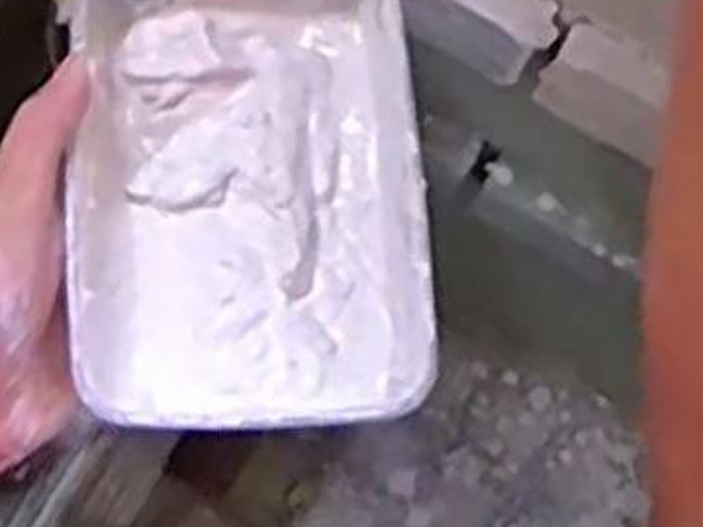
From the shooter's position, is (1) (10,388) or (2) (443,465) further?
(2) (443,465)

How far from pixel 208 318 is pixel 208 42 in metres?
0.104

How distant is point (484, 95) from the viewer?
1098 millimetres

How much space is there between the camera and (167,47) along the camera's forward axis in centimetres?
50.7

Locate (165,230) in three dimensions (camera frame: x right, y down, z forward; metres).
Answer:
(-0.065, -0.012, 0.490)

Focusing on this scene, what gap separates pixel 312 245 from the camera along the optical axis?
0.481m

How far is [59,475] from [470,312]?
2.169 ft

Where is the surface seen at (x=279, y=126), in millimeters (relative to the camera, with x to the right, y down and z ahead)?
(-25, -48, 493)

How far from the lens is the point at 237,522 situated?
5.069 feet

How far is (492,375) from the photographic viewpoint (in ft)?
5.179

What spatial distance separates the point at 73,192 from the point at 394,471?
1145mm

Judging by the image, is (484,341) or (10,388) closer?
(10,388)

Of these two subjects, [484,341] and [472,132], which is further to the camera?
[484,341]

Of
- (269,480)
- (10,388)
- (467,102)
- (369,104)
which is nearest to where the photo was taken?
(10,388)

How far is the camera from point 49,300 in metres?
0.445

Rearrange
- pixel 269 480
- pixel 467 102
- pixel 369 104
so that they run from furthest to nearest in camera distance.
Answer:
pixel 269 480 → pixel 467 102 → pixel 369 104

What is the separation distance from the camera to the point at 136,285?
0.487 m

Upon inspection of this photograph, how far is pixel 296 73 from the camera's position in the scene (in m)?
0.508

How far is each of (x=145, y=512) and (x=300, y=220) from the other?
3.638 ft

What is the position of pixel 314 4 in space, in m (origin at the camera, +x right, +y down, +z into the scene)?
(-0.014, -0.094, 0.515)

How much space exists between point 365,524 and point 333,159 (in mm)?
1106

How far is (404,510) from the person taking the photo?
61.59 inches

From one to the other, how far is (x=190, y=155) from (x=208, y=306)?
57mm
